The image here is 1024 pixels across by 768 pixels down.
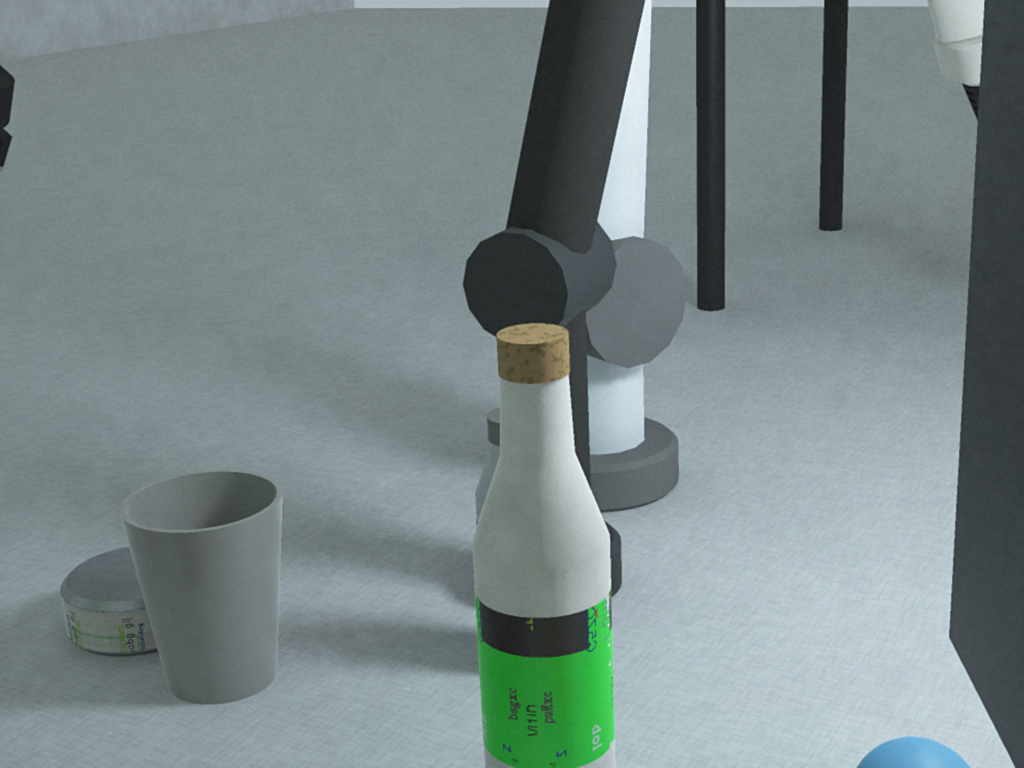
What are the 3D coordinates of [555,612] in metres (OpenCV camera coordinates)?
(0.018, 0.096, 0.621)

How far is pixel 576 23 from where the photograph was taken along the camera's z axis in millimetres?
761

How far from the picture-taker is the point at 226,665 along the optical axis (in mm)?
781

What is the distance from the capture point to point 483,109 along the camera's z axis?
2.93 m

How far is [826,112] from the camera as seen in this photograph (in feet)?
5.72

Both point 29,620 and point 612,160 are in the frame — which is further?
point 612,160

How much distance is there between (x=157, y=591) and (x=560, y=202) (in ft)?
0.97

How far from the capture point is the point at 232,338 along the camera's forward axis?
145.6cm

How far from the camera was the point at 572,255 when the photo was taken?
812 millimetres

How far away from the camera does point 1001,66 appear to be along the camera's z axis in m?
0.47

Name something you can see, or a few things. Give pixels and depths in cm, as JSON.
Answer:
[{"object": "bottle", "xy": [542, 575], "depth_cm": 61.5}]

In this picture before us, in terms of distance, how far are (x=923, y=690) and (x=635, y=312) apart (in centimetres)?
32.3

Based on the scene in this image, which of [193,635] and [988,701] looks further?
[193,635]

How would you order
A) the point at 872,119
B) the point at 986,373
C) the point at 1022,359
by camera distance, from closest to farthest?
the point at 1022,359
the point at 986,373
the point at 872,119

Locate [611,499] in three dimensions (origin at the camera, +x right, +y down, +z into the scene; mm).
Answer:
(68, 79, 1003)

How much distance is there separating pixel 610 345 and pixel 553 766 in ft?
1.26

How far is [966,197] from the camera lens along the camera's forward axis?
1.94 metres

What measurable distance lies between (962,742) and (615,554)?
23.3 centimetres
